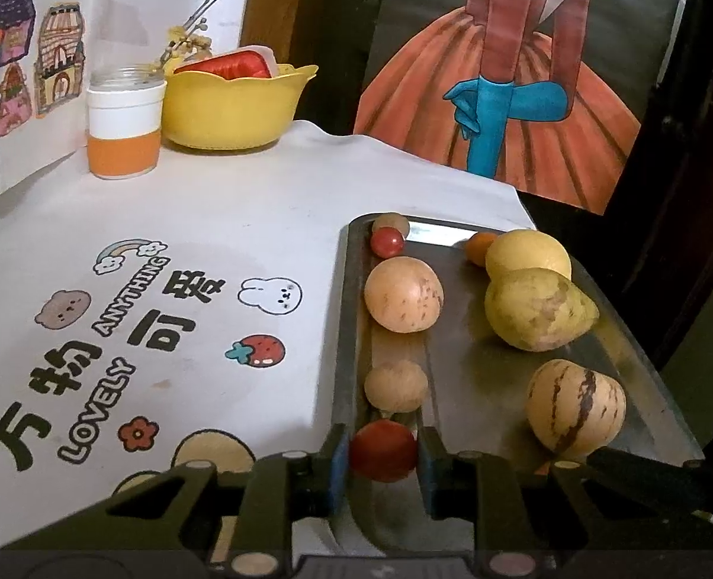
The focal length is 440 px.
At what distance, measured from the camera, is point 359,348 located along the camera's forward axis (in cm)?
23.0

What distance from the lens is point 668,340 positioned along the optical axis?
0.752 meters

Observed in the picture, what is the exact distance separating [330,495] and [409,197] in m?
0.399

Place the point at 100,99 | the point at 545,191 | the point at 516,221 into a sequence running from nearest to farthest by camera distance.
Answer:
the point at 100,99 < the point at 516,221 < the point at 545,191

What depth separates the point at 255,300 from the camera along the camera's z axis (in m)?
0.264

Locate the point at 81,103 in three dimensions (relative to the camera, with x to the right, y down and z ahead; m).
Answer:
(-0.277, -0.193, 0.350)

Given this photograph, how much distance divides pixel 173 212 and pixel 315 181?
0.161 metres

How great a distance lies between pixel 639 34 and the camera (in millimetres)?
665

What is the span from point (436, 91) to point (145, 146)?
0.596 meters

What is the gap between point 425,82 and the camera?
786mm

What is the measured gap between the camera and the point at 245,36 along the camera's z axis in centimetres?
56.0

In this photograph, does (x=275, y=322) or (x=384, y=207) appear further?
(x=384, y=207)

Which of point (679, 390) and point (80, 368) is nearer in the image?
point (80, 368)

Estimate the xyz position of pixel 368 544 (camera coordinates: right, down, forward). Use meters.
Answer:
(0.003, 0.089, 0.135)

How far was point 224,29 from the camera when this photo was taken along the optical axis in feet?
1.835

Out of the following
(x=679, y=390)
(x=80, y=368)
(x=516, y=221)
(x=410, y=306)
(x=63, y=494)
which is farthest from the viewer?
(x=679, y=390)

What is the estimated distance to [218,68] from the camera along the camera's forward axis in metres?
0.444

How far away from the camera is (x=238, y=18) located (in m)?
0.551

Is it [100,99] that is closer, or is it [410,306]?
[410,306]

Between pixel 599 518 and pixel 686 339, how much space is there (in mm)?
888

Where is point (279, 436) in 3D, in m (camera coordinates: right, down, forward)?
(-0.034, 0.064, 0.184)

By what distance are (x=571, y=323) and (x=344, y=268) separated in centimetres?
16.1

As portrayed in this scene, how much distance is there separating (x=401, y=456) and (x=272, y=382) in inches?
3.59
